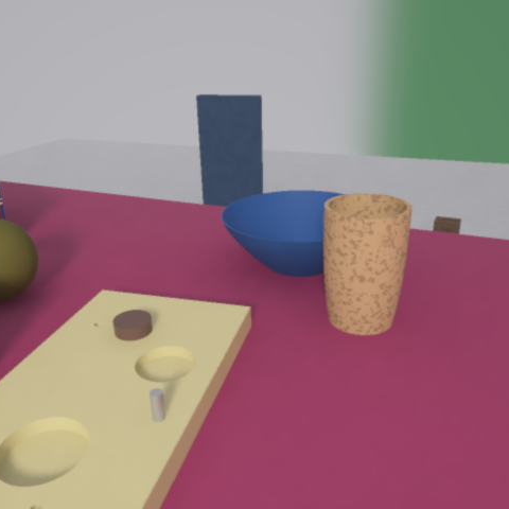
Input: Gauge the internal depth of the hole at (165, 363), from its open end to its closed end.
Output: Approx. 0.6cm.
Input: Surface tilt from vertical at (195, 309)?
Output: Approx. 90 deg.
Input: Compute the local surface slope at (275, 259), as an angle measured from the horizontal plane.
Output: Approx. 50 deg.
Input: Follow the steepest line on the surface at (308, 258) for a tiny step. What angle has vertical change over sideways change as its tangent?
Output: Approx. 52 deg.
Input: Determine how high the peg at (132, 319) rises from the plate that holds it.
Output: Approx. 0.7cm.
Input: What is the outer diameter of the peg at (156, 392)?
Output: Approx. 0.6cm.
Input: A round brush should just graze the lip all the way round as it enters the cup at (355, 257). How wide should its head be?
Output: Approx. 4.1cm.
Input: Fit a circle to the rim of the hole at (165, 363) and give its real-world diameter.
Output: Approx. 3.0cm.
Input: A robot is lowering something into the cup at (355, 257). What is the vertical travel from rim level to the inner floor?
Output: Approx. 6.5cm.
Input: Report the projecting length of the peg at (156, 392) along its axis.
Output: Approx. 1.3cm.
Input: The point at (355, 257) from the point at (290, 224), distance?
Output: Approx. 15.0cm.
